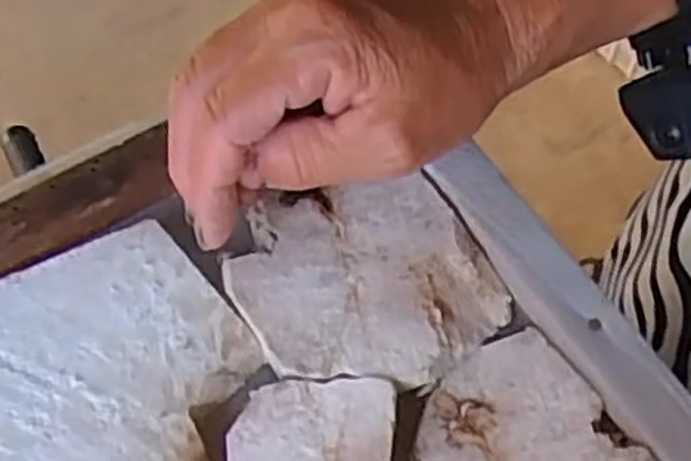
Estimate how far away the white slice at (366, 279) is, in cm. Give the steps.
Opposite edges: (223, 287), (505, 287)
Physical size ≈ 9.6 cm
Size in pixels = 505 - 223 = 282 px
Focal length ≈ 880 px
Distance from the camera = focal length · physical size / size in pixels = 880 · 9.6 / 282 = 30.0 cm
